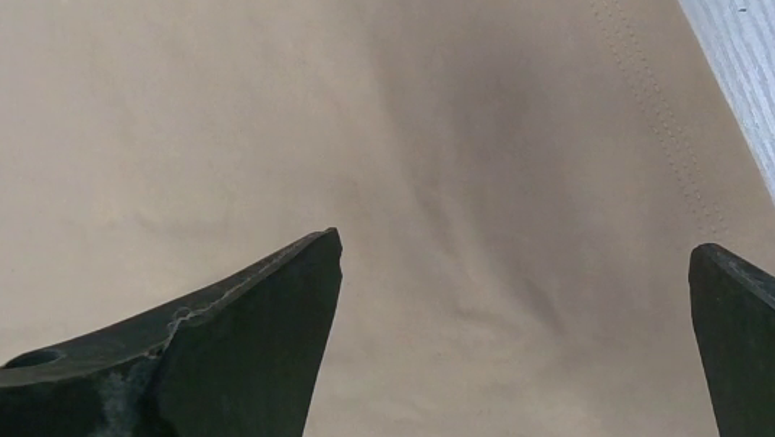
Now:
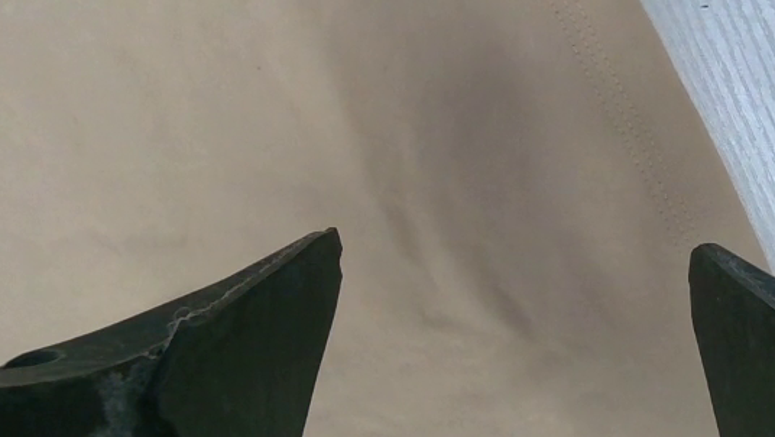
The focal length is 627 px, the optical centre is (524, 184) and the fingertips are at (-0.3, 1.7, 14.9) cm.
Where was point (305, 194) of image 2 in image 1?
[343, 184]
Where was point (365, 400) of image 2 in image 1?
[397, 387]
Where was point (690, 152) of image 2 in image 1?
[724, 153]
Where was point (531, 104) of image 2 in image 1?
[568, 103]
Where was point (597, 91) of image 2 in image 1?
[634, 91]
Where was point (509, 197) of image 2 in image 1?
[544, 193]
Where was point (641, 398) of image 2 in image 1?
[668, 393]
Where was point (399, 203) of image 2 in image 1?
[436, 195]
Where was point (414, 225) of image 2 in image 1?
[449, 217]
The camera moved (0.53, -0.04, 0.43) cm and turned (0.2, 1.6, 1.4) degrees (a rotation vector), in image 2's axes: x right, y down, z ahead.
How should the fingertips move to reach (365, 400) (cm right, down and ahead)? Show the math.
Match in image 1: (397, 387)
Lens distortion: small
With the camera's turn undone = (397, 387) rotated by (-0.2, -1.6, -1.4) degrees = (384, 394)
Parallax in x = 384 − 365 = 19 px
Pixels from centre = 384 − 524 = -140 px
Depth = (focal length × move right − pixels from centre × move ahead) / parallax = (627 × 0.53 − (-140) × 0.43) / 19 = (332.31 − (-60.2)) / 19 = 392.51 / 19 = 20.7 cm
Right of the camera = (x − centre x) × depth / focal length = (365 − 524) × 20.7 / 627 = -5.2 cm
Down from the camera = (y − centre y) × depth / focal length = (400 − 184) × 20.7 / 627 = 7.1 cm
From the fingertips = (right, down, depth) − fingertips = (-5.2, 7.1, 20.7) − (-0.3, 1.7, 14.9) = (-4.9, 5.4, 5.8) cm
Is that point where the fingertips would close? no
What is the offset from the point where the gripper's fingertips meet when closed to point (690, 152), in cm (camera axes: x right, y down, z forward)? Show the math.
Match in image 1: (724, 153)
Lens distortion: small
With the camera's turn undone = (724, 153) rotated by (-0.2, -1.6, -1.4) degrees = (704, 151)
Parallax in x = 704 − 690 = 14 px
Pixels from centre = 704 − 524 = 180 px
Depth = (focal length × move right − pixels from centre × move ahead) / parallax = (627 × 0.53 − 180 × 0.43) / 14 = (332.31 − 77.4) / 14 = 254.91 / 14 = 18.2 cm
Right of the camera = (x − centre x) × depth / focal length = (690 − 524) × 18.2 / 627 = 4.8 cm
Down from the camera = (y − centre y) × depth / focal length = (152 − 184) × 18.2 / 627 = -0.9 cm
From the fingertips = (right, down, depth) − fingertips = (4.8, -0.9, 18.2) − (-0.3, 1.7, 14.9) = (5.1, -2.6, 3.3) cm
Is that point where the fingertips would close? no
